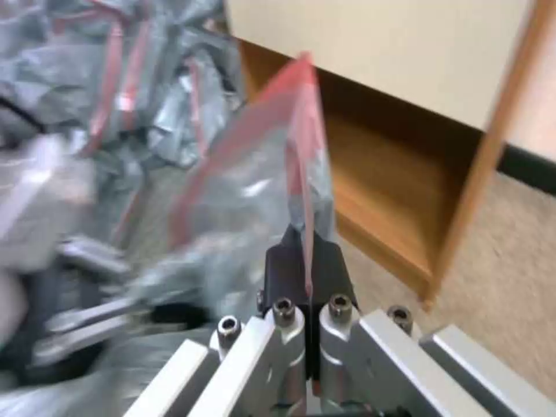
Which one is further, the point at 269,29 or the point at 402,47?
the point at 269,29

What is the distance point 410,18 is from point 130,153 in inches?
24.53

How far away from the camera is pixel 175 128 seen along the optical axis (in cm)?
69.2

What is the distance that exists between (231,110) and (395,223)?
43.5 cm

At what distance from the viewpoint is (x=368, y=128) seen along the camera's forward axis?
2.068 feet

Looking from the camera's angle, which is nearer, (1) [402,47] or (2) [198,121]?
(1) [402,47]

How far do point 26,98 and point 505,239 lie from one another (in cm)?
96.9

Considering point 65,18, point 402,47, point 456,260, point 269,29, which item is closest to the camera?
point 402,47

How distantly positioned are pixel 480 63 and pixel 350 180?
31.3 cm

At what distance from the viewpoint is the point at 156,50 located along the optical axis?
72.7 centimetres

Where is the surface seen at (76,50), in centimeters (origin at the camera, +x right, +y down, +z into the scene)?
(-47.5, -28.1, 65.9)

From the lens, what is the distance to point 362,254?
1.799 feet

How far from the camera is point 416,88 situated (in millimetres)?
305

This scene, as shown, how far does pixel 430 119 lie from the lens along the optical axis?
61.9 cm

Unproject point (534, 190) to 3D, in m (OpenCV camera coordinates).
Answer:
(0.541, -0.029, 0.586)

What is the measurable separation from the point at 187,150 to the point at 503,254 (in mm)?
696

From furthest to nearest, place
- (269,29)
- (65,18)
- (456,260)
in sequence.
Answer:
(65,18)
(456,260)
(269,29)

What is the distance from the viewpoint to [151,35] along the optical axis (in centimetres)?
73.4

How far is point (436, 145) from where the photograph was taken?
0.58 metres

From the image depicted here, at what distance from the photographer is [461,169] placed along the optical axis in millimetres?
539

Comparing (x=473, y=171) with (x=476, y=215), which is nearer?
(x=473, y=171)

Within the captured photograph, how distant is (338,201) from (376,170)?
10.0cm

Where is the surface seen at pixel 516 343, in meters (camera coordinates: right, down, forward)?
(0.380, 0.159, 0.442)
